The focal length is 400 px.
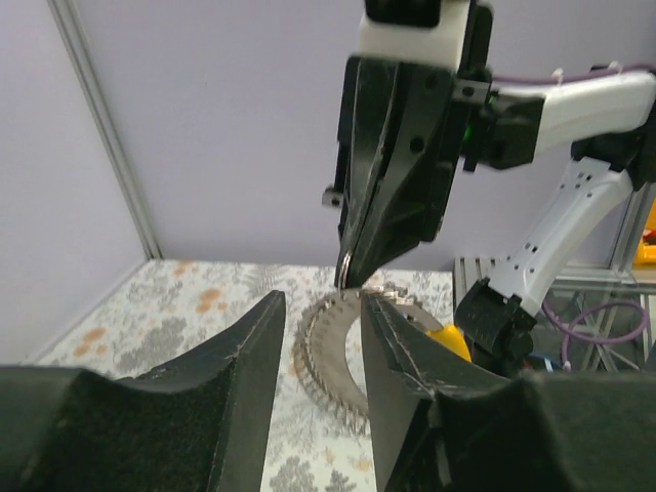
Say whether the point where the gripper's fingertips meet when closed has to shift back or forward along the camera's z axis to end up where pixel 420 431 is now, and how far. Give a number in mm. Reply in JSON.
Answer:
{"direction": "back", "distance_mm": 90}

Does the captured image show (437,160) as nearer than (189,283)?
Yes

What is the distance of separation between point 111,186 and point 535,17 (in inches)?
34.45

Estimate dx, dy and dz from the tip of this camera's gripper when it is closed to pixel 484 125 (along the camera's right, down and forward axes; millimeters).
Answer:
(122, -115, 156)

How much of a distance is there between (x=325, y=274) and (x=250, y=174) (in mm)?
264

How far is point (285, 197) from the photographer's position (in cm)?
85.5

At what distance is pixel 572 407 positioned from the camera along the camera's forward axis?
0.104 feet

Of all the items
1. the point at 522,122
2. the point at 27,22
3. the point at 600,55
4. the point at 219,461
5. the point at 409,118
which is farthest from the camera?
the point at 27,22

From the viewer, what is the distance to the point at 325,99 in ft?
2.40

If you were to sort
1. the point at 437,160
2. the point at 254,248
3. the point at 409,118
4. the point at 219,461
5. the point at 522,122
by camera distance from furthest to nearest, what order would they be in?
the point at 254,248, the point at 522,122, the point at 437,160, the point at 409,118, the point at 219,461

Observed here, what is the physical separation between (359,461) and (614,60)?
0.69m

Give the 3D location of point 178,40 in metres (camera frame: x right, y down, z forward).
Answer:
(-0.283, -0.394, 0.737)

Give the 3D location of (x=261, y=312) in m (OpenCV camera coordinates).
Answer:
(-0.020, 0.018, 0.118)

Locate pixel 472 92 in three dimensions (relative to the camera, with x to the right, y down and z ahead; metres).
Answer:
(0.078, -0.087, 0.217)

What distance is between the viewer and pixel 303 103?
0.74 meters

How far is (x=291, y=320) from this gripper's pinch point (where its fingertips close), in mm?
585

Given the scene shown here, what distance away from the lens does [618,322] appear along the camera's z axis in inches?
25.72

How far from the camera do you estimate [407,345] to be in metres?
0.09

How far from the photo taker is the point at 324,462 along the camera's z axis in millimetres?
483

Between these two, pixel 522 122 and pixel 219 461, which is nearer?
pixel 219 461

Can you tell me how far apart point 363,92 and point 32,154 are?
0.74 meters

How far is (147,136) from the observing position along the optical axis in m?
0.85

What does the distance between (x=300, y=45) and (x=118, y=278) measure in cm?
64.4

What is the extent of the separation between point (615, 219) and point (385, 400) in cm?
80.6

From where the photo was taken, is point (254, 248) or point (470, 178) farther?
point (254, 248)

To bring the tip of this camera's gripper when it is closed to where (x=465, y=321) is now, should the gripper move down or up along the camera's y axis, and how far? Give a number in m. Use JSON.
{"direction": "down", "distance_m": 0.070}

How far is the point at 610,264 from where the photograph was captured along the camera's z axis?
753 millimetres
